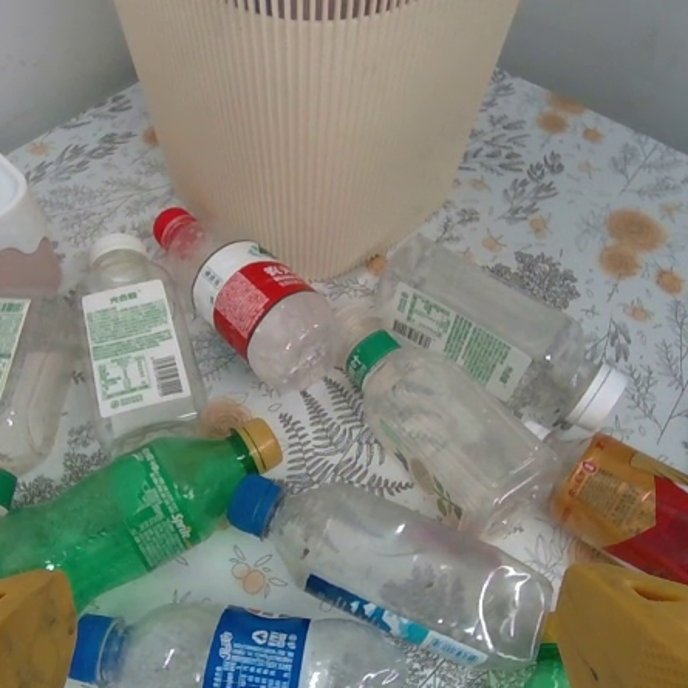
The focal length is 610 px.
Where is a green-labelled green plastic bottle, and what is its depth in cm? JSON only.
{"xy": [156, 501], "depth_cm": 30.0}
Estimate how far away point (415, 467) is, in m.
0.34
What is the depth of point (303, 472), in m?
0.37
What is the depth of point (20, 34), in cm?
52.7
